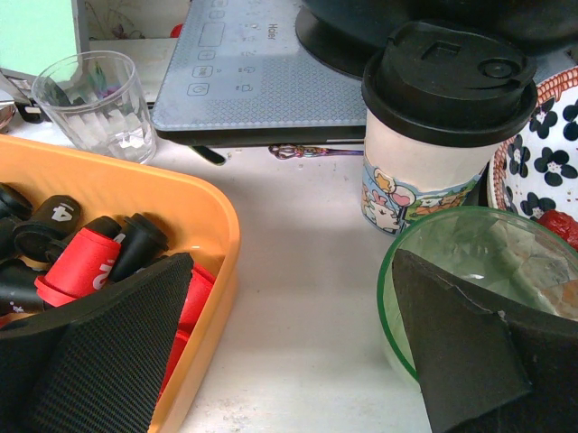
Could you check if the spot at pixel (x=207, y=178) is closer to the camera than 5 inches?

Nope.

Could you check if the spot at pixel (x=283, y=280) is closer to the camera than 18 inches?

Yep.

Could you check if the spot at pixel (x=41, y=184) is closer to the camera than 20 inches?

Yep.

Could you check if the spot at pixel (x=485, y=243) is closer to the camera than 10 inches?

Yep.

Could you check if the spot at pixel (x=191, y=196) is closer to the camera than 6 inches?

Nope.

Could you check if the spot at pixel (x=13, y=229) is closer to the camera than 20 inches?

Yep.

